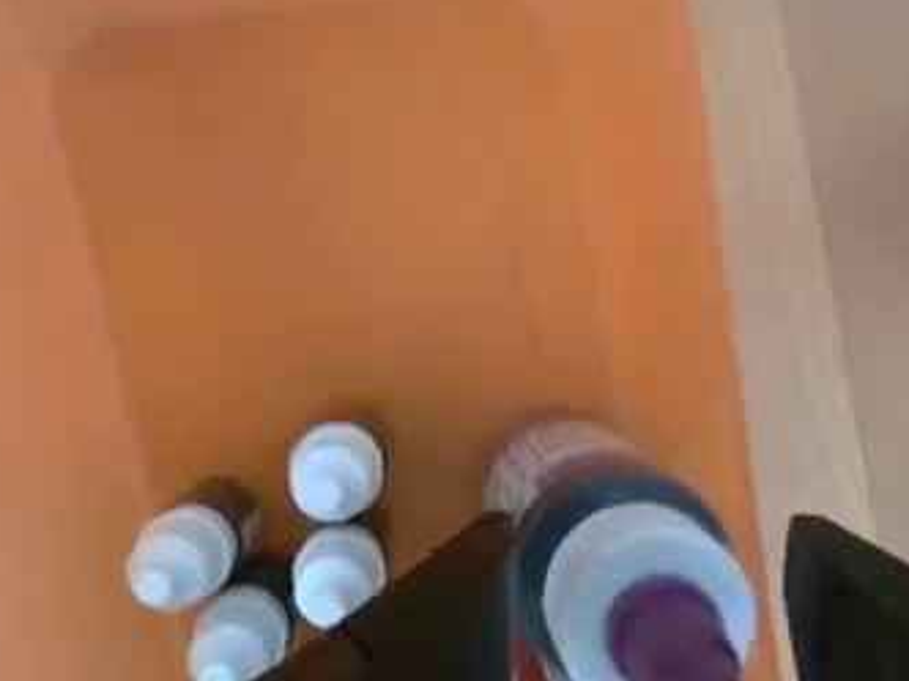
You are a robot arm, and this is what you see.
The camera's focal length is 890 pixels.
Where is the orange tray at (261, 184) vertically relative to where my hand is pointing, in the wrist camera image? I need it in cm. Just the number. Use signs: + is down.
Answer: -3.9
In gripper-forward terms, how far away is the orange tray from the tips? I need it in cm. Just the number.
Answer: 10.1
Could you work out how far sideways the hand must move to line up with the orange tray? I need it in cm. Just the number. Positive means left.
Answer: 7.7
